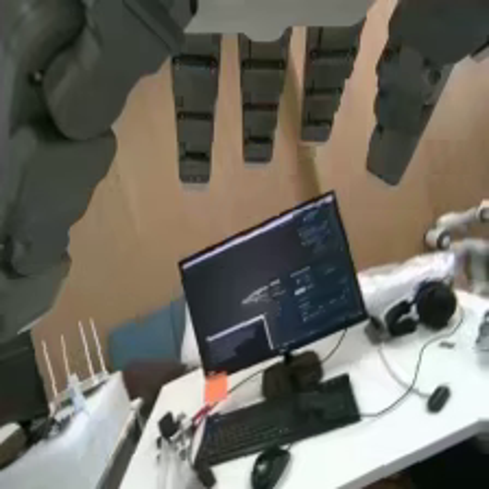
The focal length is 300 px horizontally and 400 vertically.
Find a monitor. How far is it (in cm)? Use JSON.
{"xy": [284, 284], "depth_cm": 96.2}
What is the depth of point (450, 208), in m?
2.69
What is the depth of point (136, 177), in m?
2.69
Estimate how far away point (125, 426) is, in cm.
115.6
